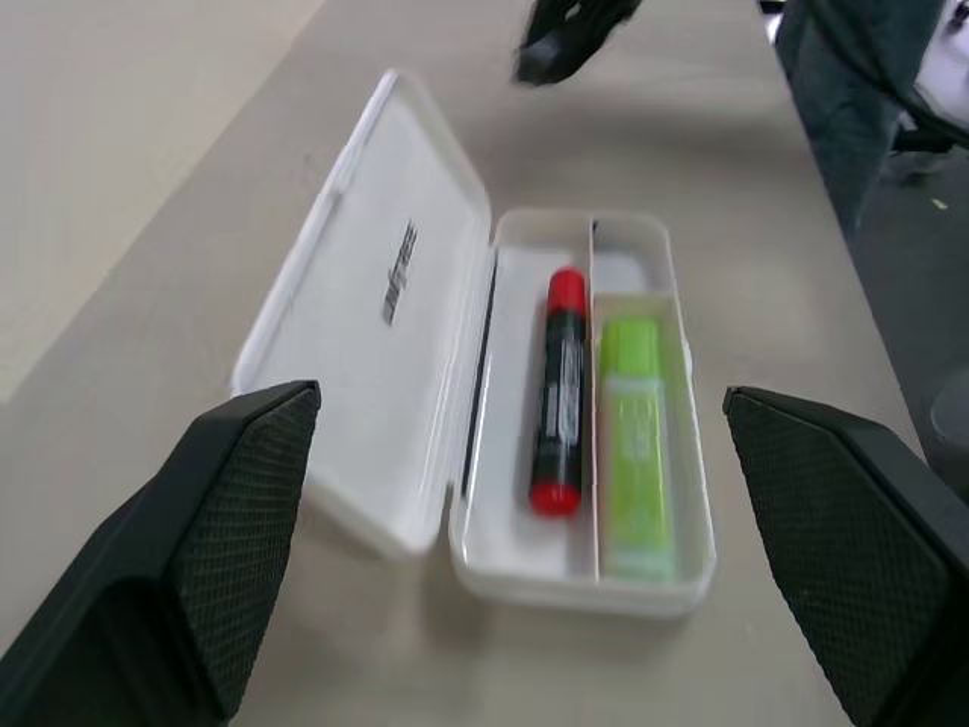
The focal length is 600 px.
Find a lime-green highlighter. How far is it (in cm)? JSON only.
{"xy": [638, 549], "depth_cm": 19.5}
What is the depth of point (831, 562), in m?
0.07
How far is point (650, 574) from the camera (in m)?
0.19
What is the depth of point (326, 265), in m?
0.18
